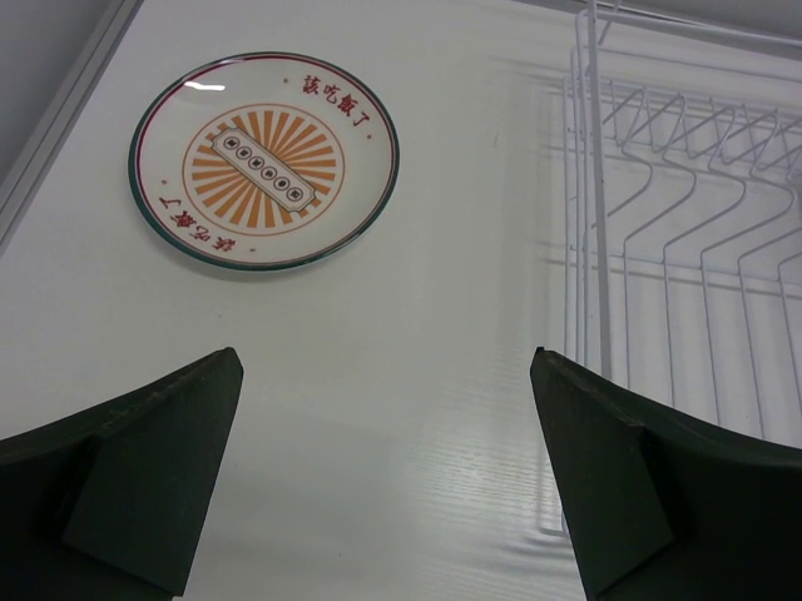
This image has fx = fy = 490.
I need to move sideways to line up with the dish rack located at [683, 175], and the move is 10.0 inches right.
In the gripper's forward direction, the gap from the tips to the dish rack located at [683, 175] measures 11.0 inches.
